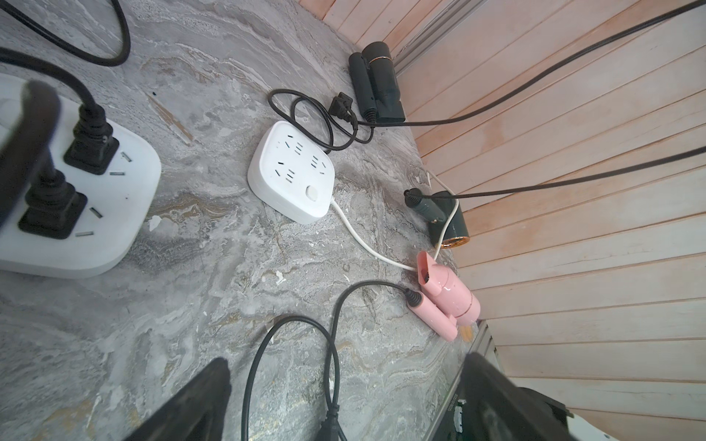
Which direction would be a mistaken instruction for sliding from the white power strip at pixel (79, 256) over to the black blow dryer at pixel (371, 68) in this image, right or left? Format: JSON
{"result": "left"}

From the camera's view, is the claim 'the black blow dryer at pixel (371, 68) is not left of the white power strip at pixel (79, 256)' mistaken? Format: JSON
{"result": "no"}

